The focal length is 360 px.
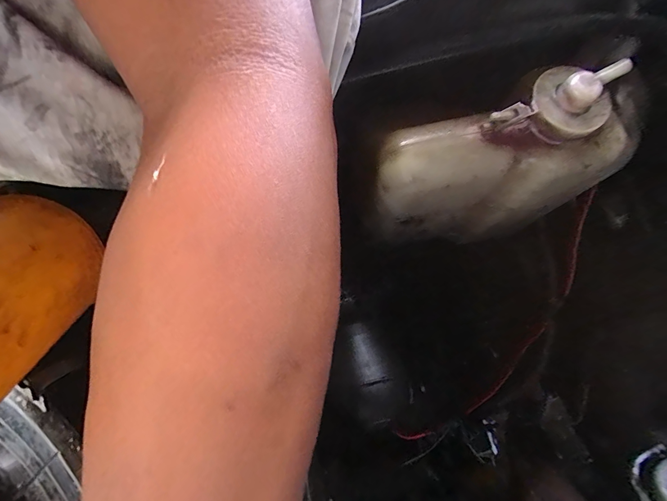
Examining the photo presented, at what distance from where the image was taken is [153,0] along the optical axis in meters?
0.112

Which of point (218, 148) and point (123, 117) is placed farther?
point (123, 117)

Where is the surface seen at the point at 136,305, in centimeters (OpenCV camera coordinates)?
(-5.8, 1.6, 10.5)

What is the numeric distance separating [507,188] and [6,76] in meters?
0.294

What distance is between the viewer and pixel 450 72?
0.273 m

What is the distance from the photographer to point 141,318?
0.343 ft

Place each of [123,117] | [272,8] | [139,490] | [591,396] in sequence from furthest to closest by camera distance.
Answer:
[591,396], [123,117], [272,8], [139,490]

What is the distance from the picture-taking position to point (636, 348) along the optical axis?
468 mm

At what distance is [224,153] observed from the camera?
0.109 meters

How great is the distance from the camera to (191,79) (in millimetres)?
118

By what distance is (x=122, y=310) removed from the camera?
0.357ft

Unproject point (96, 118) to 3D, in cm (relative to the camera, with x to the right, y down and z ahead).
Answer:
(-11.7, -6.5, 17.7)

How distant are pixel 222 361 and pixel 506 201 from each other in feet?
0.796

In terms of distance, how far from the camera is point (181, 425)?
0.100 meters

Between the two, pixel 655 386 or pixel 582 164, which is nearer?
pixel 582 164

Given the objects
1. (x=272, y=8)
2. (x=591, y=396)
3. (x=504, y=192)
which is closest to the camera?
(x=272, y=8)

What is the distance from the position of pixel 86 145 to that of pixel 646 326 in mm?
598

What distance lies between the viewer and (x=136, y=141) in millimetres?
179

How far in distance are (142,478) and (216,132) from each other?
0.101m

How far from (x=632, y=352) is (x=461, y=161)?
1.468 feet

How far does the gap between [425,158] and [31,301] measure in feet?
0.740

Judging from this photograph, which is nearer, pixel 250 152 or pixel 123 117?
pixel 250 152

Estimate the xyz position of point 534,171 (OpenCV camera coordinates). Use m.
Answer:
(0.133, -0.052, 0.238)
